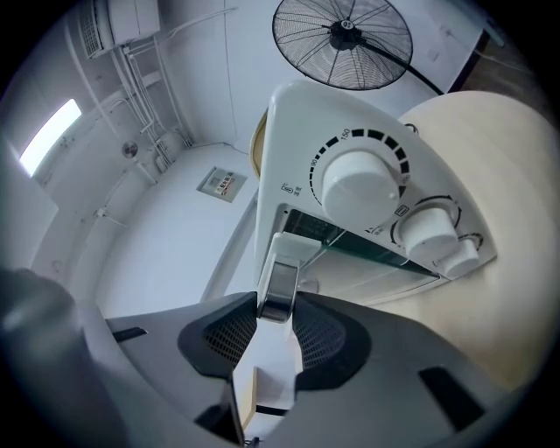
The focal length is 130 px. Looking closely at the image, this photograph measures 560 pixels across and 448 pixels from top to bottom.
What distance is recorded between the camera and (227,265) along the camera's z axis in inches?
51.87

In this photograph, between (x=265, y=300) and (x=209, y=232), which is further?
(x=209, y=232)

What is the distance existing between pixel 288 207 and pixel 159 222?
6.218 ft

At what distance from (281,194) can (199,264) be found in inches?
55.33

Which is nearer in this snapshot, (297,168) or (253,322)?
(297,168)

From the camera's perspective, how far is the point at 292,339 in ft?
1.236

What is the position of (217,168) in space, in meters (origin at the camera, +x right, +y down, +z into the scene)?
(-0.856, -0.830, 1.670)

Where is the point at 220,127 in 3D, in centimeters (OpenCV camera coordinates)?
(-82.7, -144.4, 154.5)

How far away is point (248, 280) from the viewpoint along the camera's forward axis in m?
1.290

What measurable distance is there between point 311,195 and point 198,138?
2.653m

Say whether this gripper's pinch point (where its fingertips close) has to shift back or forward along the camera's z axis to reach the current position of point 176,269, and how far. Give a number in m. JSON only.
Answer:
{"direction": "forward", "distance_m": 1.029}

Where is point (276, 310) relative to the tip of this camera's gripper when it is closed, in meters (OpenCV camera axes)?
(0.005, 0.014, -0.010)

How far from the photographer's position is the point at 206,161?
1712mm

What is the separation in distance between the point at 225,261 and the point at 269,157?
1403 mm

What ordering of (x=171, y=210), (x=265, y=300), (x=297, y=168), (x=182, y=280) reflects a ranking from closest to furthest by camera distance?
(x=297, y=168)
(x=265, y=300)
(x=182, y=280)
(x=171, y=210)

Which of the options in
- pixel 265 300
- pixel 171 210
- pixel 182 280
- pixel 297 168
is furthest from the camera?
pixel 171 210

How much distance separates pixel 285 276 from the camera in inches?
4.06

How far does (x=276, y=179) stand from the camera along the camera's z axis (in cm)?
8.9

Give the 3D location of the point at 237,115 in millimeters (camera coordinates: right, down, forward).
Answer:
(-520, -1424, 1349)

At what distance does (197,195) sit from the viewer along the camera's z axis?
1.480 m

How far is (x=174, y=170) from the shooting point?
163.2 centimetres

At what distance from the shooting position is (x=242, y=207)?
146.1 cm

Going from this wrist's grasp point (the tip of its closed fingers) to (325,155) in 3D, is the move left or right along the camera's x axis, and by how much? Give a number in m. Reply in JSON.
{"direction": "right", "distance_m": 0.029}

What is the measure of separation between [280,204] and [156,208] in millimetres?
2063

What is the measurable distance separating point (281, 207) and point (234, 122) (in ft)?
6.599

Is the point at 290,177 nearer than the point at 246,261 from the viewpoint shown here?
Yes

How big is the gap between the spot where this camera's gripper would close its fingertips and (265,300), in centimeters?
1.2
